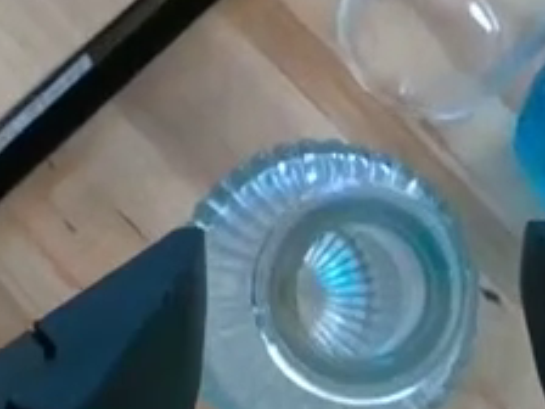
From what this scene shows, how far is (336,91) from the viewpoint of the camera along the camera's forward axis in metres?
0.244

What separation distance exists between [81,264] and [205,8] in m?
0.085

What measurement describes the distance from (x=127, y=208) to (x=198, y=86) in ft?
0.139

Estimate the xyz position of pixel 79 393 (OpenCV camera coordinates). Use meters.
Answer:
(-0.015, 0.015, 0.065)

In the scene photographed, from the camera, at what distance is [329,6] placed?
9.72 inches

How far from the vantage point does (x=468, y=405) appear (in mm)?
236

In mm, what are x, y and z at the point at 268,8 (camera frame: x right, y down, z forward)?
(-1, -62, 245)

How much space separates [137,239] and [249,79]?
59mm

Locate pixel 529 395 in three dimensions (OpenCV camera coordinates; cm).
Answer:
(7.6, 5.6, 23.7)

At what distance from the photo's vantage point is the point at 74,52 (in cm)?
19.4

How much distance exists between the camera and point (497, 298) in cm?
24.0

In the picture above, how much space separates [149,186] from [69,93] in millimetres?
36

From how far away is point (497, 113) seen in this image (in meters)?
0.246

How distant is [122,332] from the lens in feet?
0.247

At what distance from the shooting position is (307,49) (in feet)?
0.803

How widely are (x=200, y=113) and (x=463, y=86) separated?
0.261ft

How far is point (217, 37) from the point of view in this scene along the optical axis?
24.3 cm
